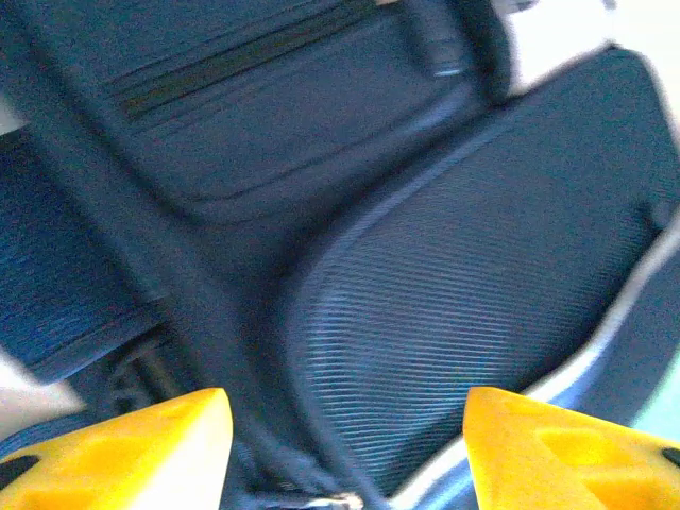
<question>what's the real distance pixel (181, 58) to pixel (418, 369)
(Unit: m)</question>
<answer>They're about 0.123 metres apart.</answer>
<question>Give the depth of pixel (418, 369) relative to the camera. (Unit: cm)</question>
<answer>Estimated at 14.6 centimetres.</answer>
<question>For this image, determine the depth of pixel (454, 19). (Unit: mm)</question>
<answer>Pixel (454, 19) sits about 151 millimetres away.</answer>
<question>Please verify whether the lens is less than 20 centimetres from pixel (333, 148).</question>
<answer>yes</answer>
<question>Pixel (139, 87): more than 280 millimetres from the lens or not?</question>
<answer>no</answer>
